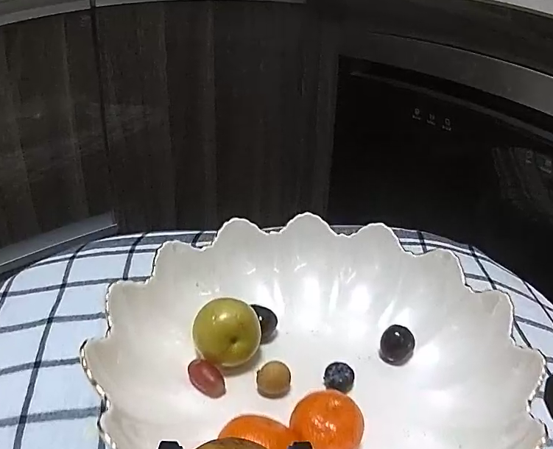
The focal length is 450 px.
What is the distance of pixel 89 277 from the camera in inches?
16.31

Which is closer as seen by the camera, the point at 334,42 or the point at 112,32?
the point at 112,32

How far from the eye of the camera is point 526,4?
44.6 centimetres

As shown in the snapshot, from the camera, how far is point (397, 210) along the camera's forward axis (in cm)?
75.5

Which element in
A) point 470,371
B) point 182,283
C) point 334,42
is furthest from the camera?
point 334,42

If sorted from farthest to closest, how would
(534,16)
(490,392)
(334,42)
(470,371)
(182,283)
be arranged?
(334,42) → (534,16) → (182,283) → (470,371) → (490,392)

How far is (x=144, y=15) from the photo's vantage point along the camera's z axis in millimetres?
572

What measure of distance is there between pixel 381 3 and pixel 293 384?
2.015 feet

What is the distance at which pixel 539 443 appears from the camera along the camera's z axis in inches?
7.37

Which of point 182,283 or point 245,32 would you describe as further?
point 245,32

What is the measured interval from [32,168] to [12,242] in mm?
111

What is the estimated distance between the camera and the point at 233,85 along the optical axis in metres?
0.708

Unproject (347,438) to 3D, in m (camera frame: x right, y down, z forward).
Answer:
(0.042, 0.118, 0.232)

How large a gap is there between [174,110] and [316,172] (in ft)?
1.057

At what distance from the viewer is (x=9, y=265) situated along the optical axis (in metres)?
0.564

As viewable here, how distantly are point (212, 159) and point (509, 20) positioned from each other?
0.503 meters

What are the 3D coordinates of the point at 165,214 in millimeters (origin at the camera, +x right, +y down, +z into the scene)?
(-178, -19, 722)

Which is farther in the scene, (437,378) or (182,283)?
(182,283)

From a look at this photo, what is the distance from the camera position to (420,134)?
0.674m

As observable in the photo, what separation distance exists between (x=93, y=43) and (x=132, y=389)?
0.483 m

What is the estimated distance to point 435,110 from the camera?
0.640 meters

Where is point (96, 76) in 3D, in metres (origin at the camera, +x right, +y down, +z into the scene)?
(-0.234, -0.214, 0.566)

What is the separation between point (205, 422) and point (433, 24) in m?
0.610
